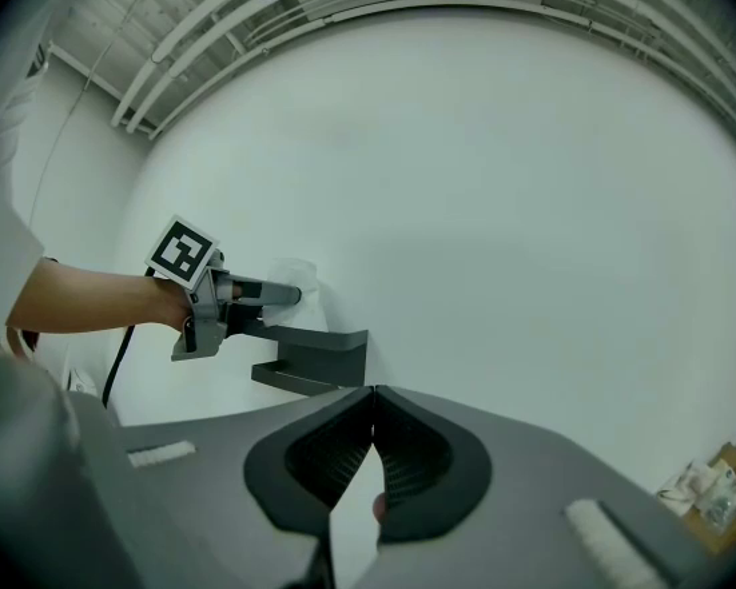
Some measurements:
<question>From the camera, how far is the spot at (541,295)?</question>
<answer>10.3 inches</answer>
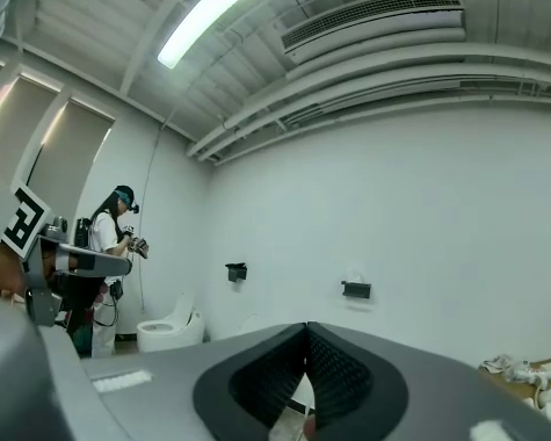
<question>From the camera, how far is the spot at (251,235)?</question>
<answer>76.1 inches</answer>
